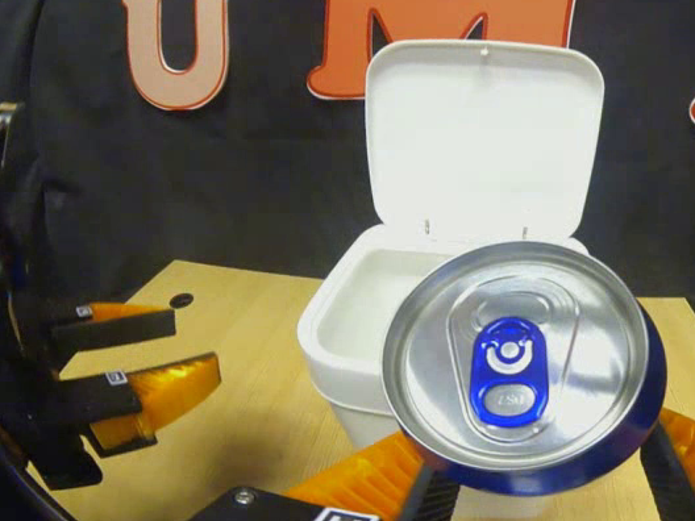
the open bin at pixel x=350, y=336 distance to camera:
0.309 metres.
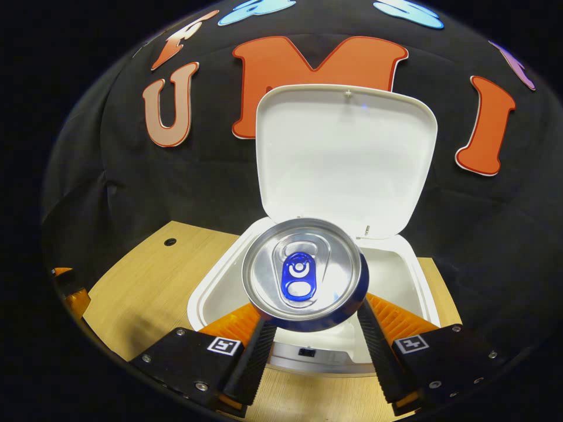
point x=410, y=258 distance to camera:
0.160 metres.
